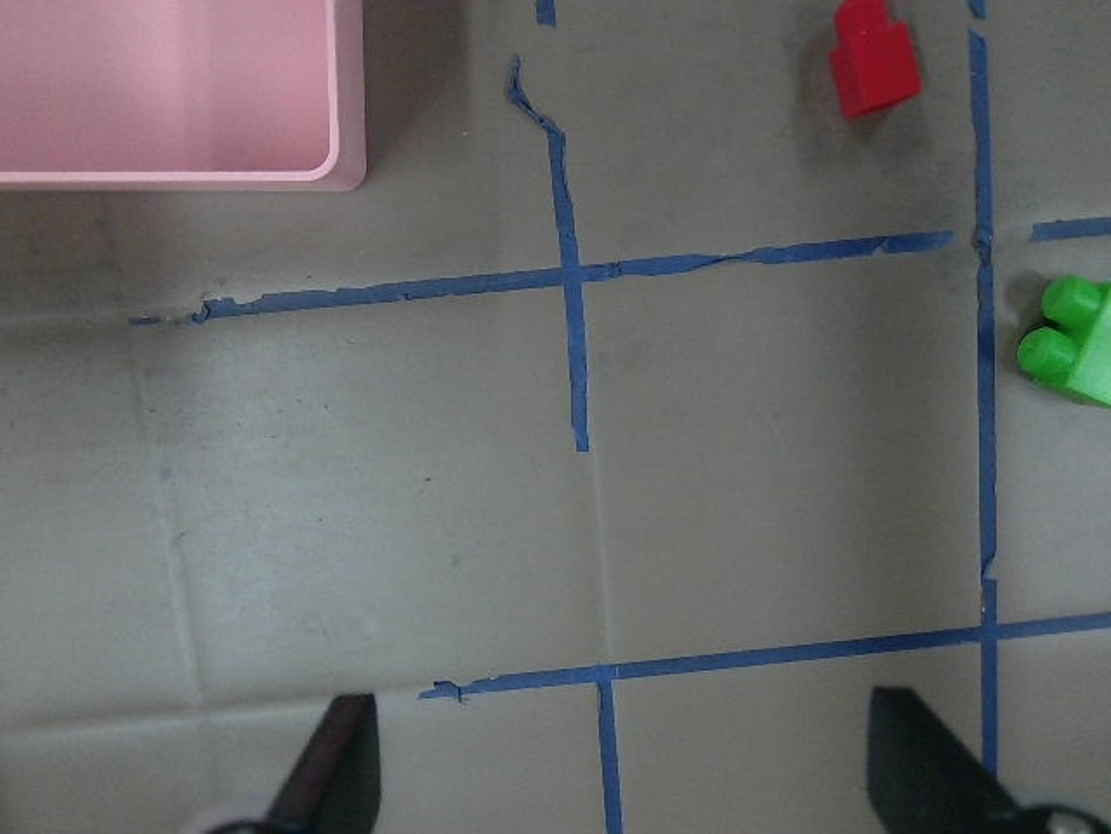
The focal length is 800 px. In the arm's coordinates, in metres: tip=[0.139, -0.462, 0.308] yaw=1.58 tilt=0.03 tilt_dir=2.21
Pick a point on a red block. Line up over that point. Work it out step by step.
Red block: at (874, 61)
Going straight down, the gripper lands at: (571, 474)
Gap right in the picture ≈ 0.160 m
Gap up in the picture ≈ 0.220 m
Picture right, in the arm's axes = (cos(yaw), sin(yaw)) = (cos(1.58), sin(1.58)) = (-0.009, 1.000)
Picture up, in the arm's axes = (-sin(yaw), cos(yaw)) = (-1.000, -0.009)
Move = gap right · picture right + gap up · picture up = 0.160 · (-0.009, 1.000) + 0.220 · (-1.000, -0.009) = (-0.221, 0.158) m
Goal = tip + move = (0.139, -0.462) + (-0.221, 0.158) = (-0.082, -0.304) m
Length of the move = √((-0.221)² + 0.158²) = 0.272 m
Lined up already (within 0.02 m)? 0.272 ≥ 0.02, so no
